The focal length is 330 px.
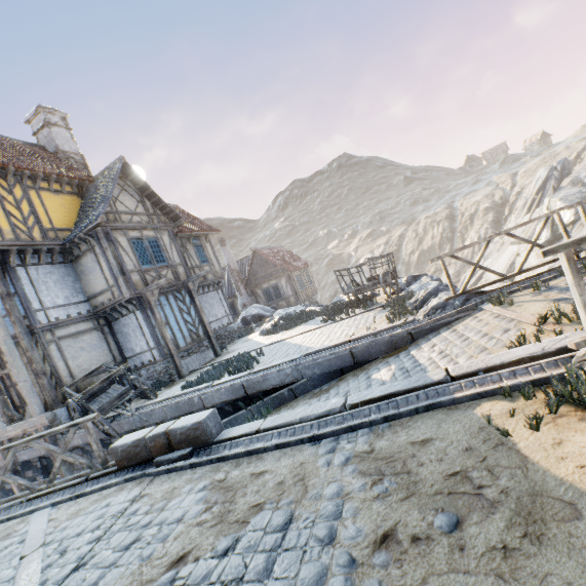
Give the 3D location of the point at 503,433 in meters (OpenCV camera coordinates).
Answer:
(1.89, 1.27, 2.90)

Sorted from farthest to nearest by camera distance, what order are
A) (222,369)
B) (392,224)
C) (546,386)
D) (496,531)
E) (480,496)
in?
(392,224)
(222,369)
(546,386)
(480,496)
(496,531)

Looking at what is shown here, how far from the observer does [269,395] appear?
8.97 m

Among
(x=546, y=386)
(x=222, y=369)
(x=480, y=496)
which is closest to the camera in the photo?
(x=480, y=496)

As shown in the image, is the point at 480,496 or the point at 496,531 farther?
the point at 480,496

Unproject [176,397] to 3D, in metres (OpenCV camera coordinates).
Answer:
(-3.62, 3.25, 10.15)

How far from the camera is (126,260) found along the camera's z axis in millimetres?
13894

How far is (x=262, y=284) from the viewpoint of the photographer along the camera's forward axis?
1152 inches

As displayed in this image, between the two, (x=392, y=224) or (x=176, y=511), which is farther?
(x=392, y=224)

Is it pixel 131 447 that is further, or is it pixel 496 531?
pixel 131 447

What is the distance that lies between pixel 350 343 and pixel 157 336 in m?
9.38

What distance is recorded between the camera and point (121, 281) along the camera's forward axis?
44.0ft

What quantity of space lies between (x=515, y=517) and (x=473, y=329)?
4429 mm

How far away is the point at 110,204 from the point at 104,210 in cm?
124

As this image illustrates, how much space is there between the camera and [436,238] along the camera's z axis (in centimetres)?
5411

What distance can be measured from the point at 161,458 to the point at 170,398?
5118 mm

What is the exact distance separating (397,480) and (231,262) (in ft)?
90.3

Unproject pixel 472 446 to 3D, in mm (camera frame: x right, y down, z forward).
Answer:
(1659, 1424, 2977)

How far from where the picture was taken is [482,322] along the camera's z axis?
20.1ft

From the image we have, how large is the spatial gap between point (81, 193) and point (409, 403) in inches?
664

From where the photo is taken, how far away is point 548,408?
2976mm

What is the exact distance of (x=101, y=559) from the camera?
3.57m

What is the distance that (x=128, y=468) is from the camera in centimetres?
574
